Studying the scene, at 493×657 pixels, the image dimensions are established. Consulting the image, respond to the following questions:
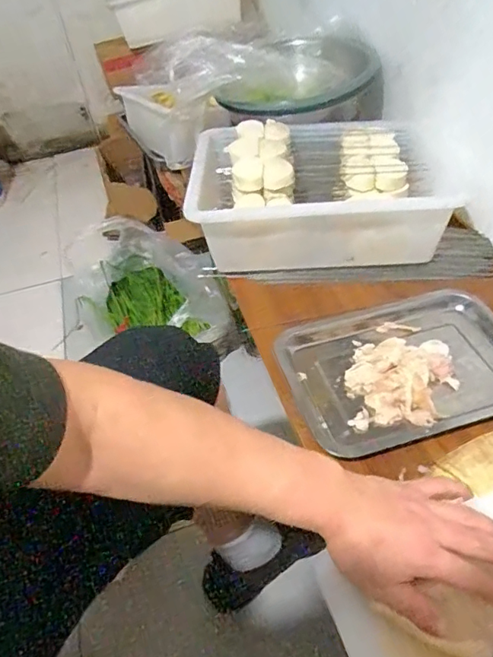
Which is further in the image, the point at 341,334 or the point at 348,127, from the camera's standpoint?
the point at 348,127

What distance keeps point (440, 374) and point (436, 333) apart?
86 mm

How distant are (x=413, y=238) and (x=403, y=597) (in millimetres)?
515

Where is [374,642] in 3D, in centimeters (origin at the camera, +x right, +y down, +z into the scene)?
(9.4, 23.1, 36.5)

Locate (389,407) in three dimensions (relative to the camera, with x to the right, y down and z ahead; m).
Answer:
(0.173, 0.096, 0.602)

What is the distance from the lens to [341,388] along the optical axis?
63.7 cm

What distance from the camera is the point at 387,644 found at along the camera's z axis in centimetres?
36.2

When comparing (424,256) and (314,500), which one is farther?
(424,256)

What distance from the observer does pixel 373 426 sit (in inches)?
23.41

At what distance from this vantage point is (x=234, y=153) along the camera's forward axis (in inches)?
31.08

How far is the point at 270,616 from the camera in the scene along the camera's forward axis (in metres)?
0.73

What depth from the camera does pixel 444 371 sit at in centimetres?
62.8

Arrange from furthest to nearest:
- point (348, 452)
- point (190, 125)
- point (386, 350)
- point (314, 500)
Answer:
point (190, 125)
point (386, 350)
point (348, 452)
point (314, 500)

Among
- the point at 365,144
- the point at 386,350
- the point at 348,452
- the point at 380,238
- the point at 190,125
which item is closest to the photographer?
the point at 348,452

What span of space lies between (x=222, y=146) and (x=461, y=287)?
0.45 metres

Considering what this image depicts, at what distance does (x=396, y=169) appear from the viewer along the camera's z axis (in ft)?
2.42

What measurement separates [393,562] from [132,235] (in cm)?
100.1

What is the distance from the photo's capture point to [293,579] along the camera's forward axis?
0.76m

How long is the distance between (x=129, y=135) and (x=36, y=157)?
0.72m

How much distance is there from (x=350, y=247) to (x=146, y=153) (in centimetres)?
67.5

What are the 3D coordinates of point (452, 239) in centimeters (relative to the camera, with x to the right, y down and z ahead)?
(33.1, -14.4, 79.8)

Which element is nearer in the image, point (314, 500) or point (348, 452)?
point (314, 500)

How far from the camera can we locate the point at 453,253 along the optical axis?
78.6cm
